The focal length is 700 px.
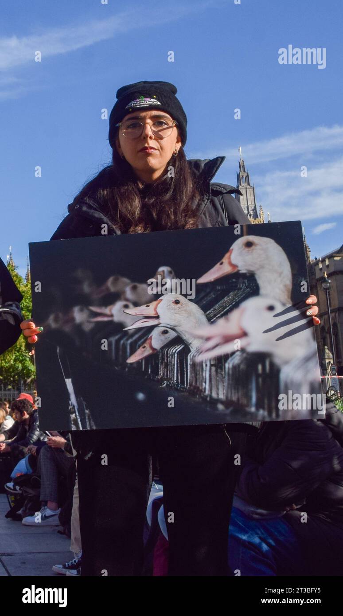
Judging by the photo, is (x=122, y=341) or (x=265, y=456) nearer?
(x=122, y=341)

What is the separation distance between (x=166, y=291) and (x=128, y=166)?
2.00 ft

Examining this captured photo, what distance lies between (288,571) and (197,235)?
2.12 m

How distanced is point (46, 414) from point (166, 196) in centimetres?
101

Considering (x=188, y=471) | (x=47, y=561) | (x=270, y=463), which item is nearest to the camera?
(x=188, y=471)

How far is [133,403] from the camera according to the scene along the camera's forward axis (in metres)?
2.70

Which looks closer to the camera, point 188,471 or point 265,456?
point 188,471

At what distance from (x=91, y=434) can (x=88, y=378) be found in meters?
0.21

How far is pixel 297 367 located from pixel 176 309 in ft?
1.70

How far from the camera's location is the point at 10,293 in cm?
311

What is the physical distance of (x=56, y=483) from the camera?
27.3 feet

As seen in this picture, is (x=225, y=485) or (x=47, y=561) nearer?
(x=225, y=485)

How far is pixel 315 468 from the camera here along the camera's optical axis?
12.6 feet

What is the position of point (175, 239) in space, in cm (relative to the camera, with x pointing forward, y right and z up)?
(279, 2, 27)

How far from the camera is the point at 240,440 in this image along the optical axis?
2.77m

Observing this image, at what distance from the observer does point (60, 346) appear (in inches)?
108

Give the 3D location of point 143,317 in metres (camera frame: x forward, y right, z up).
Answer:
(2.75, -0.11, -0.04)

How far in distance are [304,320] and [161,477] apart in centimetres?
82

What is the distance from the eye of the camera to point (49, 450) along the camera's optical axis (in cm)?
842

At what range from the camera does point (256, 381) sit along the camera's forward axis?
8.92 feet

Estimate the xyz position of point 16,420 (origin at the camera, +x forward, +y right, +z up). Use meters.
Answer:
(12.58, -2.77, -2.01)

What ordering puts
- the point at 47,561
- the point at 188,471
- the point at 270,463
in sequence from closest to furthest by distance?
1. the point at 188,471
2. the point at 270,463
3. the point at 47,561

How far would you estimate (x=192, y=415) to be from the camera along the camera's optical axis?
2.68m
